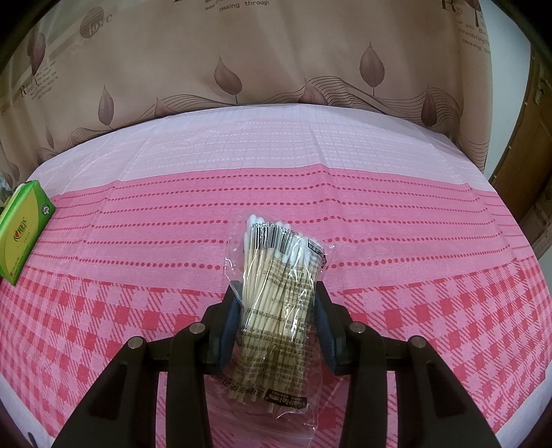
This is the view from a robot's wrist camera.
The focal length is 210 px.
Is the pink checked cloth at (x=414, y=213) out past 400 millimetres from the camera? No.
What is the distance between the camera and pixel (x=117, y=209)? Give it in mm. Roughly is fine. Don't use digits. One hundred seventy-six millimetres.
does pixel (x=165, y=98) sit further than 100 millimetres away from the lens Yes.
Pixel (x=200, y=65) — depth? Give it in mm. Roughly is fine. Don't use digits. Two hundred sixty-two millimetres.
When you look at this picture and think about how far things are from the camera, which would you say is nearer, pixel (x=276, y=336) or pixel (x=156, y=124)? Pixel (x=276, y=336).
